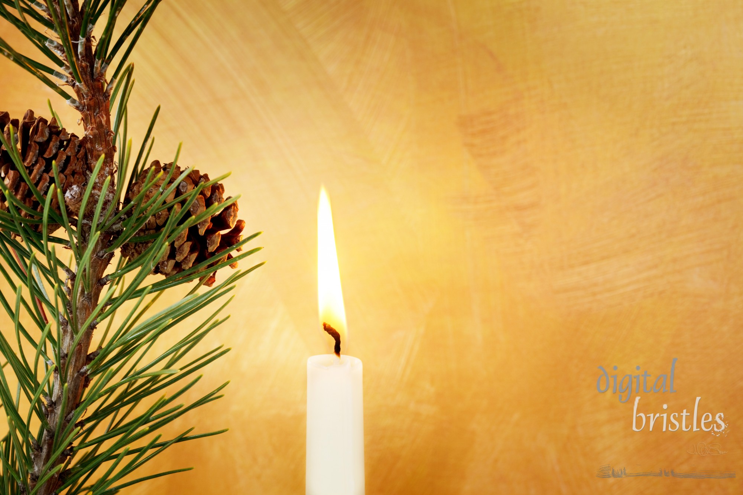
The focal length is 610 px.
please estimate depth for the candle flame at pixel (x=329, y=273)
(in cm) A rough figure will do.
About 23cm.
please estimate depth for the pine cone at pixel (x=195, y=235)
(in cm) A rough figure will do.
About 20cm.
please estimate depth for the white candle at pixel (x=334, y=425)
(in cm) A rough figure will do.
About 22cm.
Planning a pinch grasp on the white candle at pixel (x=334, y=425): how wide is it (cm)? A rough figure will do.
Around 2cm, I'd say.
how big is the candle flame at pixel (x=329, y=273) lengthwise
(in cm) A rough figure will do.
I'd put the candle flame at pixel (x=329, y=273) at 6cm.
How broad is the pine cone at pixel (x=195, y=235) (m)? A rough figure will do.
It measures about 0.04m.
